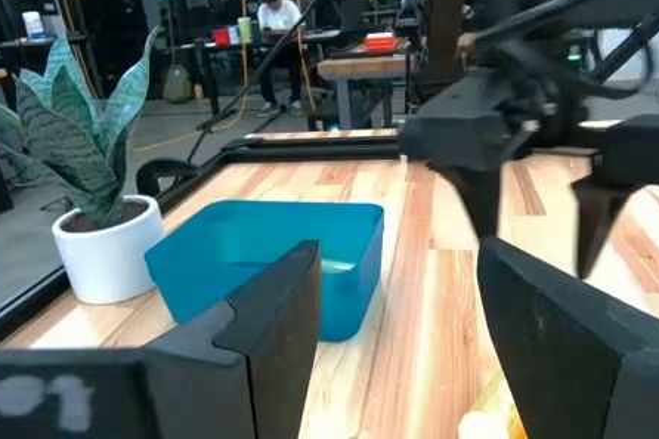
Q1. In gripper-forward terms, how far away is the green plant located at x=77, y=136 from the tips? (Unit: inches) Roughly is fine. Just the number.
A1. 11

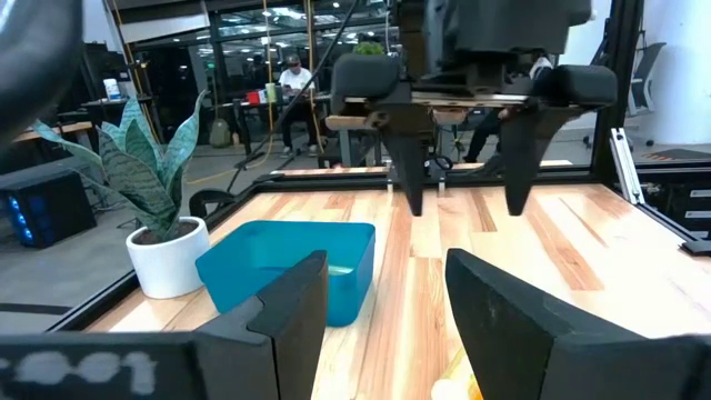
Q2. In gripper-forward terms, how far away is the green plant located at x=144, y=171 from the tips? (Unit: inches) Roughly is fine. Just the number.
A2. 11

